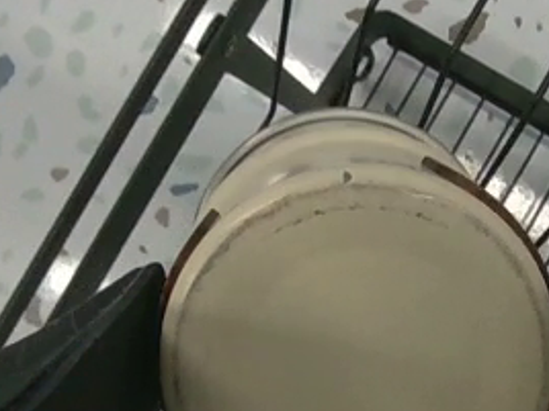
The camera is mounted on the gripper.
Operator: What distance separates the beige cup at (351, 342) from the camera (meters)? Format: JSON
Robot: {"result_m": 0.123}
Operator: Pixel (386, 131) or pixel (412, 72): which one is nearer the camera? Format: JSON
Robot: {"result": "pixel (386, 131)"}
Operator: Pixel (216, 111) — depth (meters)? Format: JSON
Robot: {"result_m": 0.462}
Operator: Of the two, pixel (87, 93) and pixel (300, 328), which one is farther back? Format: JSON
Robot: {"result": "pixel (87, 93)"}
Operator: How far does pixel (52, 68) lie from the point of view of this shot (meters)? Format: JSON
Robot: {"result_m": 0.483}
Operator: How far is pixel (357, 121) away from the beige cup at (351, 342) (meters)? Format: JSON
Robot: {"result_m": 0.059}
